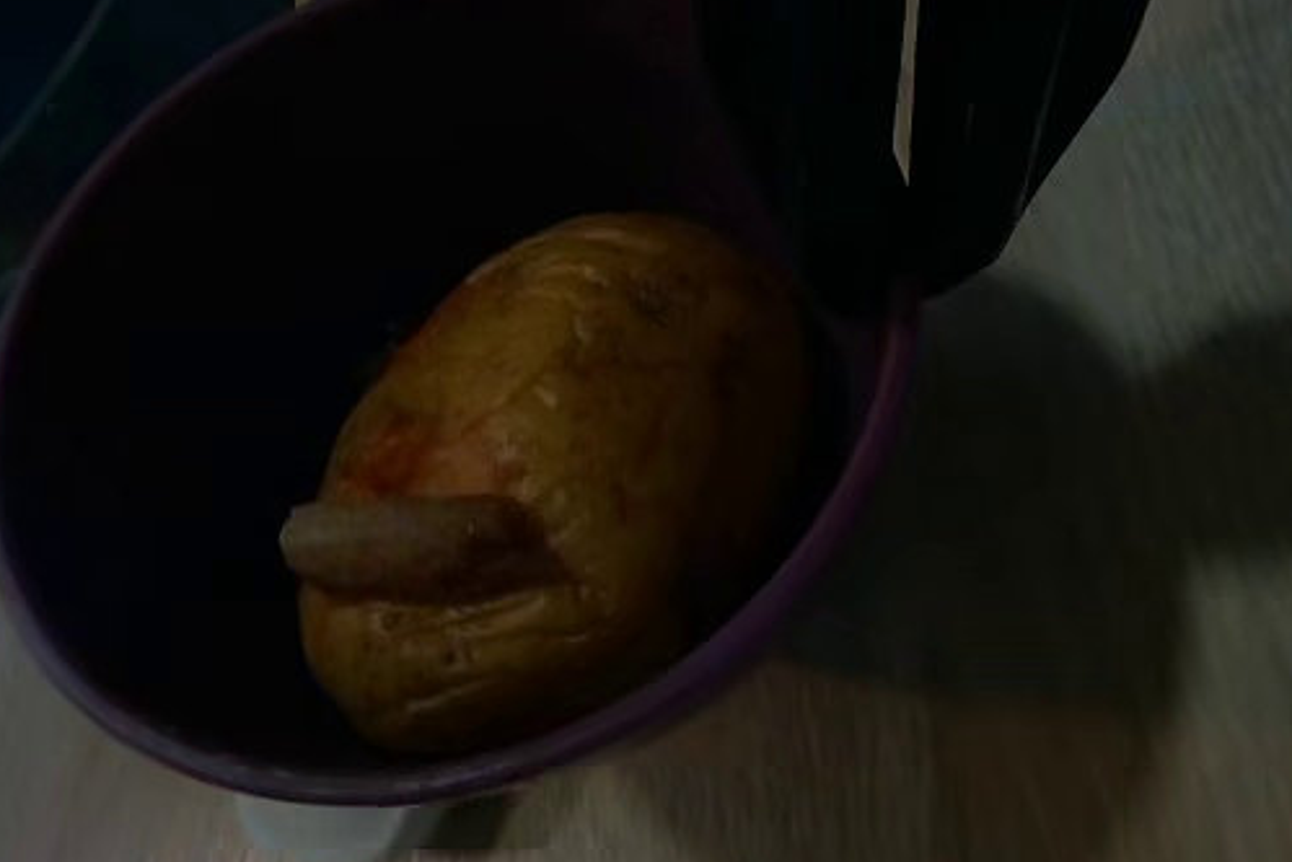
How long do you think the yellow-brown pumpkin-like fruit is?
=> My estimate is 6.7 cm.
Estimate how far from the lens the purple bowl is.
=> Roughly 10.3 cm.
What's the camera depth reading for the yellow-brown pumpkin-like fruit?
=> The yellow-brown pumpkin-like fruit sits about 10.2 cm away.
